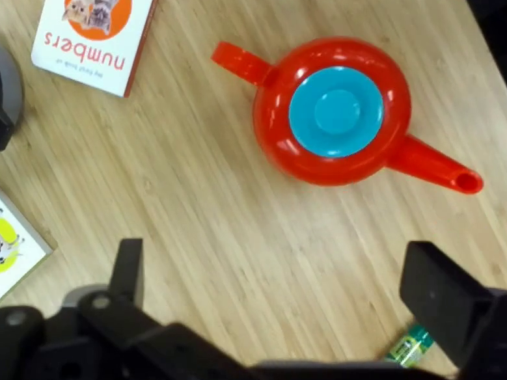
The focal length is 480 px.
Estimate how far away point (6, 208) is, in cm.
45.0
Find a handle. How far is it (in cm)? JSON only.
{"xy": [234, 58], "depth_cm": 31.3}
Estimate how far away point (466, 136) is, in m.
0.370
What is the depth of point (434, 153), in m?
0.307
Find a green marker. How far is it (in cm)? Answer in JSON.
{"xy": [408, 351], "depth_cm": 38.2}
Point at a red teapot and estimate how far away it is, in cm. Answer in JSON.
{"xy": [332, 106], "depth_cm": 29.5}
